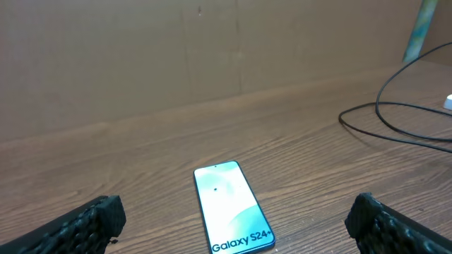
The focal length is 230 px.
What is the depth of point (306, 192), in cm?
32.7
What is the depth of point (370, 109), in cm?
54.2
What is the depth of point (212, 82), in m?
0.634
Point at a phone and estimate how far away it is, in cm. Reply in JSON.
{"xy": [239, 233], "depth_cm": 26.8}
